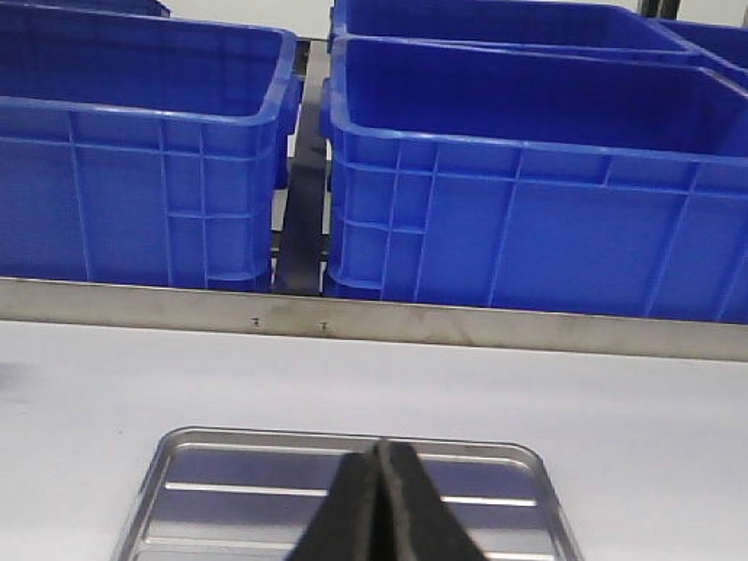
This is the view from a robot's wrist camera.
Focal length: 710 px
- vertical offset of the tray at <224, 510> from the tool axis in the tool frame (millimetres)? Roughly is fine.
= 174 down
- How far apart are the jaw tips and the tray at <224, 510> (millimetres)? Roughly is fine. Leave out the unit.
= 302
